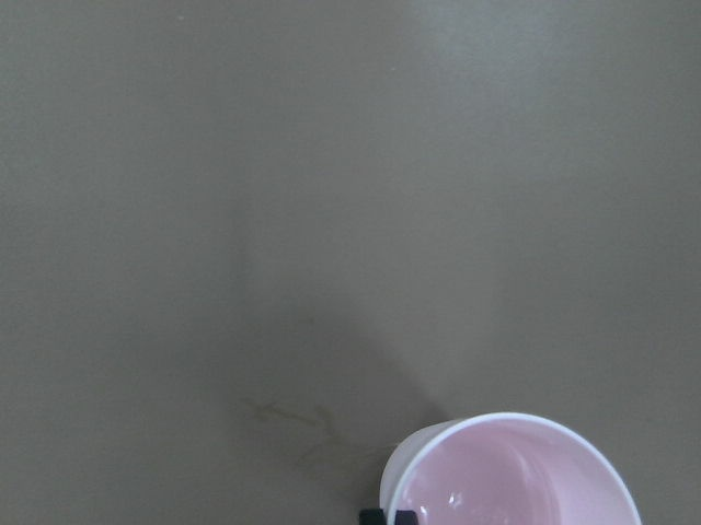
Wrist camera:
please estimate depth for the surface at (2, 314)
[centimetres] -> Approximately 23.8 cm
What's the spatial distance between the surface at (128, 276) and the surface at (629, 80) in centimetres? -> Approximately 28.9 cm
what's the real distance the surface at (2, 314) to the surface at (285, 404)
[centimetres] -> Approximately 13.9 cm
What's the depth of the surface at (409, 412) in this frame in centimetres? -> Approximately 24.1 cm
What's the depth to the surface at (619, 334) in centimetres? -> Approximately 25.6 cm
Quick check: how far is the surface at (222, 177) from the surface at (409, 412) in centimetres? -> Approximately 14.8 cm
I want to know how far the surface at (222, 177) is from the camera. [centimetres] -> Approximately 25.9 cm
Depth reading at the surface at (128, 276) in centimetres? -> Approximately 24.5 cm
